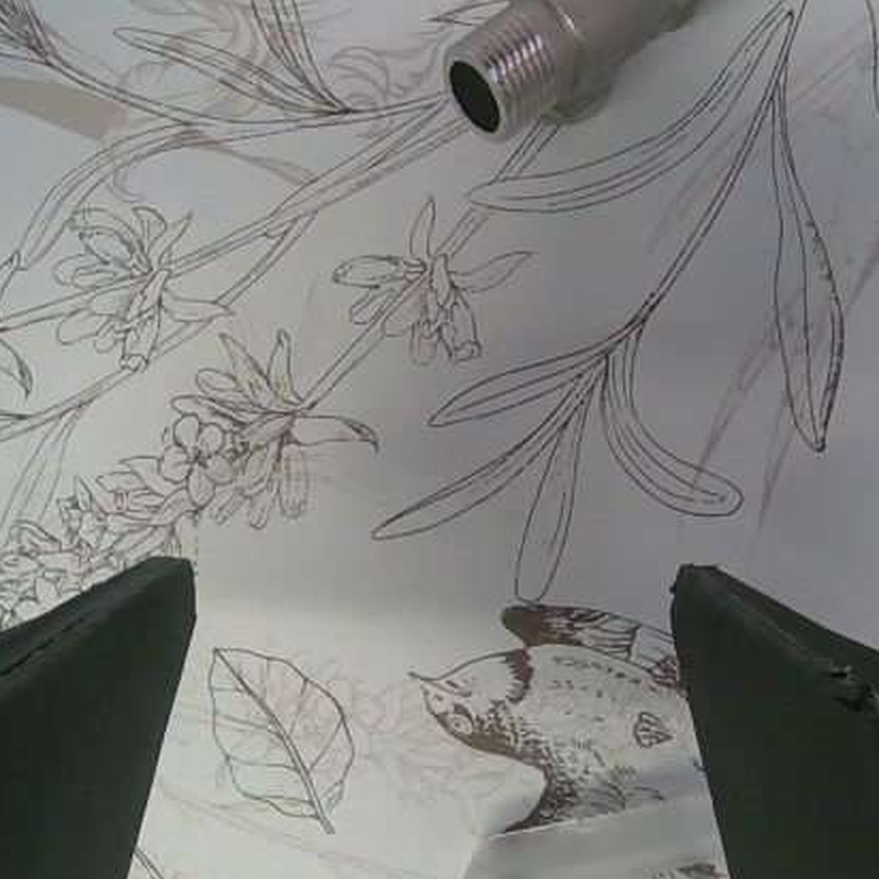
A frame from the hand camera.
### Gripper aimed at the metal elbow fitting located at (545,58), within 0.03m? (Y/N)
N

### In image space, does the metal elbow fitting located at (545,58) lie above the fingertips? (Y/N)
Y.

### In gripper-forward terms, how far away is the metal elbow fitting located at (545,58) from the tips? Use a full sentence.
The forward offset of the metal elbow fitting located at (545,58) from the gripper's fingertips along the approach axis is 0.076m.

